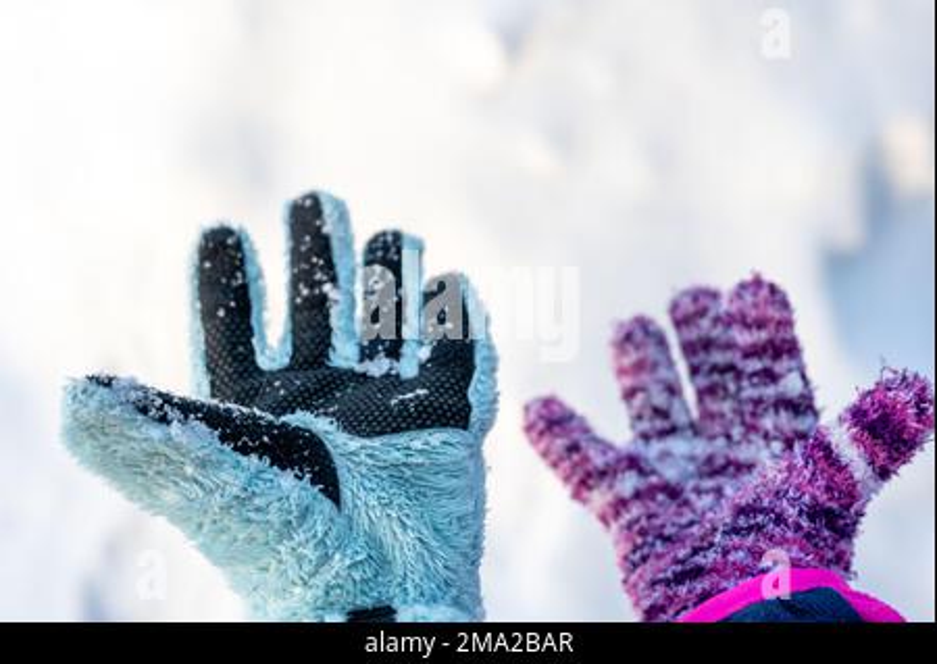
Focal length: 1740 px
Operator: Measure how far the glove finger at (x=182, y=442) and the pink fabric cuff at (x=796, y=585) are from each other. No need to be exact. Don't use digits.
Robot: Twenty-two centimetres.
Operator: Tell me the distance from the viewpoint to the pink fabric cuff. No need to be exact. Don't use digits.
Robot: Sixty-two centimetres.
Operator: how far away is the glove finger at (x=182, y=442) from the camera in this shot
No need to be exact. Don't use digits.
Robot: Sixty-one centimetres.
Operator: Where along the depth axis is the point at (x=332, y=267), counting from the camera? No need to be exact. Don't use digits.
Robot: Seventy-nine centimetres.
Operator: Now find how far the point at (x=298, y=502) is from the point at (x=332, y=267). No need to be exact. Don't use digits.
Robot: Eighteen centimetres.
Operator: Need the closer of the point at (x=721, y=481) and the point at (x=298, y=502) to the camera.
Robot: The point at (x=298, y=502).
